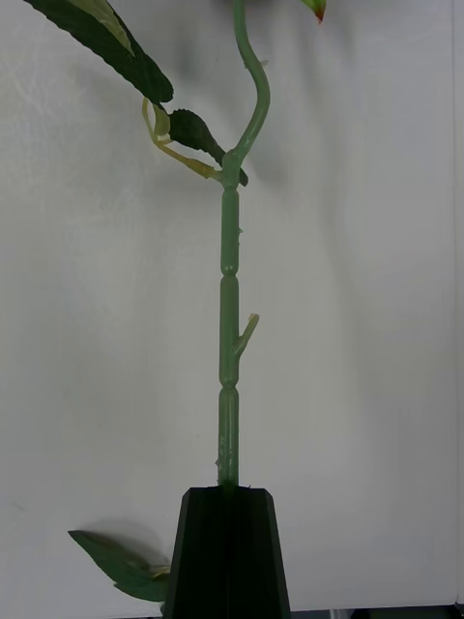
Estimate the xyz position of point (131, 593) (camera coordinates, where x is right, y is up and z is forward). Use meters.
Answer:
(-0.082, -0.237, 0.313)

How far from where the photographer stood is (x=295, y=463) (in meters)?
0.26

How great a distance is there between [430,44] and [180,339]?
0.20 m

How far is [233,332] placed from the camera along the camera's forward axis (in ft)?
0.77

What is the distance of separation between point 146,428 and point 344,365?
141mm

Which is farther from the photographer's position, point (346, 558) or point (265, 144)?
point (346, 558)

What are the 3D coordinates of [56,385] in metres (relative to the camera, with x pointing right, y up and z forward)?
(-0.118, -0.052, 0.258)

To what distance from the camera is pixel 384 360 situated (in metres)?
0.23

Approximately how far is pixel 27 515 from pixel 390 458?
28.2 centimetres

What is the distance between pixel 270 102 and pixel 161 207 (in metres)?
0.08

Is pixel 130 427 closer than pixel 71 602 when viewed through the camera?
Yes

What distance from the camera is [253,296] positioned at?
22.5cm

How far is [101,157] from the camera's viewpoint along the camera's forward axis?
20.6 cm

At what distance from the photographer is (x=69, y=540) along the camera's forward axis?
1.007 feet

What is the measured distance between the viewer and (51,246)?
0.23 m

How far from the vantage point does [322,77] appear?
185 millimetres

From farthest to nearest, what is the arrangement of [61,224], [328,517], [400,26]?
[328,517] > [61,224] > [400,26]

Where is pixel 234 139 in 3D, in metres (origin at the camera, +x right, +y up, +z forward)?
(0.002, 0.089, 0.198)

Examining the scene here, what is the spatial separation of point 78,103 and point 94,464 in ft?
0.78

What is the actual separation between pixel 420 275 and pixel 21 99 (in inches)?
9.37

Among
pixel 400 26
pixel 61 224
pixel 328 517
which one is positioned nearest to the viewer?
pixel 400 26

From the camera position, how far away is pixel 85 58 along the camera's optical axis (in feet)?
0.63

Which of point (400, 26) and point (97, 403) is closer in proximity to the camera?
point (400, 26)
